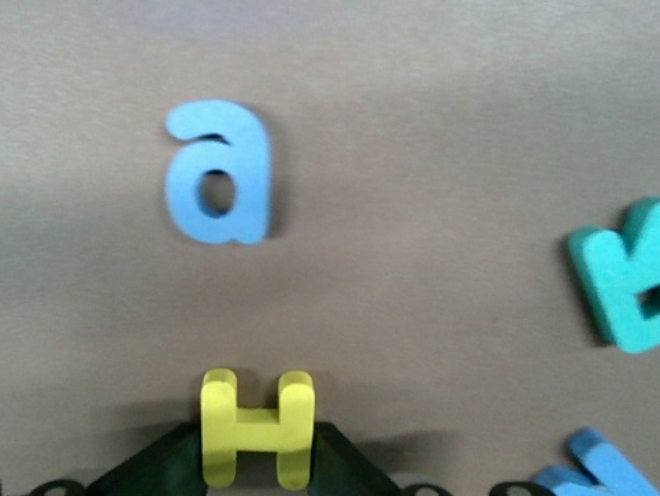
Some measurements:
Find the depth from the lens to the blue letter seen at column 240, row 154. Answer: 4.8 in
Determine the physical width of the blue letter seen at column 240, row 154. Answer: 0.9 in
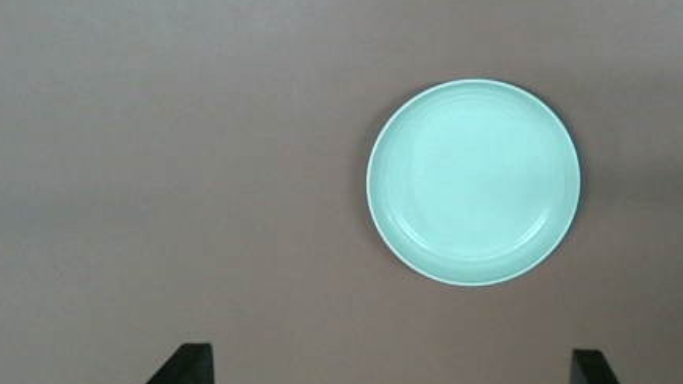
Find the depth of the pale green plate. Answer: 23.0 in
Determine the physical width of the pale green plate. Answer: 7.8 in
